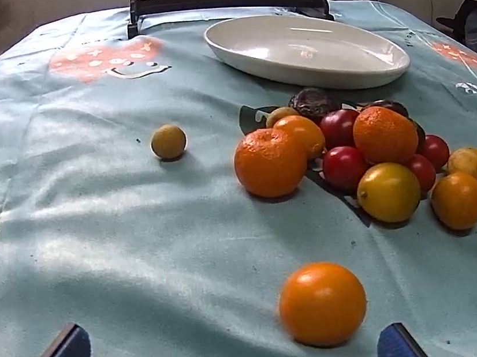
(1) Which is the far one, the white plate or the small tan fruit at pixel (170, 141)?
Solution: white plate
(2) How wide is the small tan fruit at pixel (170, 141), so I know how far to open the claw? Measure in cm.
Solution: 2.6
